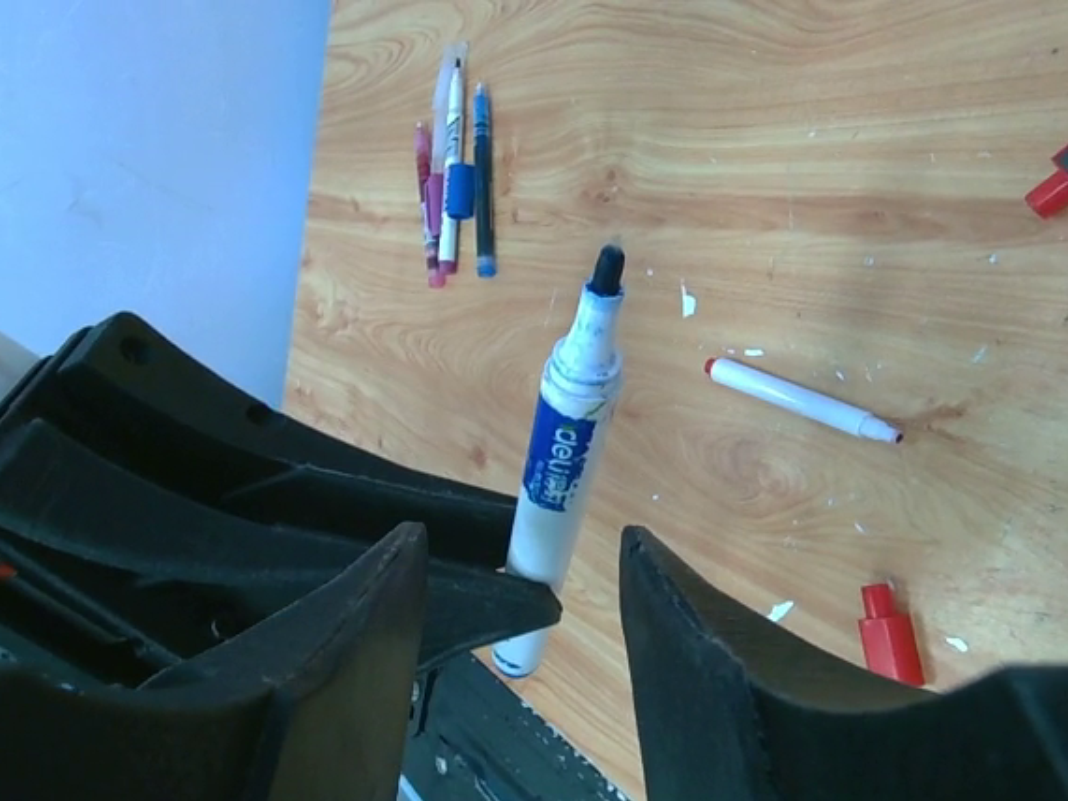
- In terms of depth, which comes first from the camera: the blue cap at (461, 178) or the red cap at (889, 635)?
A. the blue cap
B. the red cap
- B
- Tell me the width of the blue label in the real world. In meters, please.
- 0.01m.
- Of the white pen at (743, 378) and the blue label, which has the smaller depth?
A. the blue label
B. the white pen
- A
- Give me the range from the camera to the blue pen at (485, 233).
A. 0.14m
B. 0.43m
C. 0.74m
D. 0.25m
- B
